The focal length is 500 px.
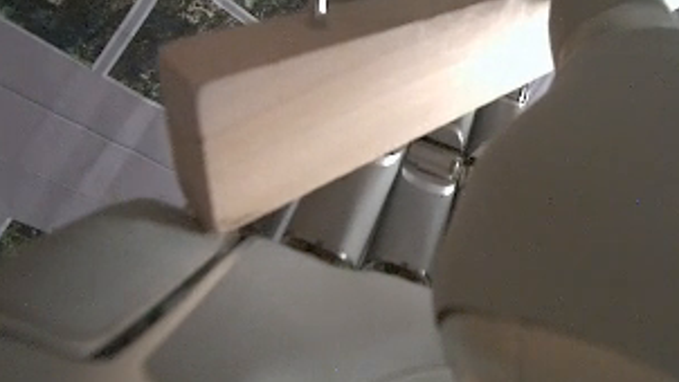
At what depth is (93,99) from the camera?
0.531 metres

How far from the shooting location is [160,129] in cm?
55.8

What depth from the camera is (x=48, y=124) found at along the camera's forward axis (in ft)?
1.744

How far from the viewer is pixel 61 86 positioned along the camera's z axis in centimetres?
52.0

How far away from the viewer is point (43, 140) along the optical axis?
53.5 centimetres

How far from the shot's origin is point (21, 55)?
502mm

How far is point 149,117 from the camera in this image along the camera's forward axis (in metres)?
0.551

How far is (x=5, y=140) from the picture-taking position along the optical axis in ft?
1.729

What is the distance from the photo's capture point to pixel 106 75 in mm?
524
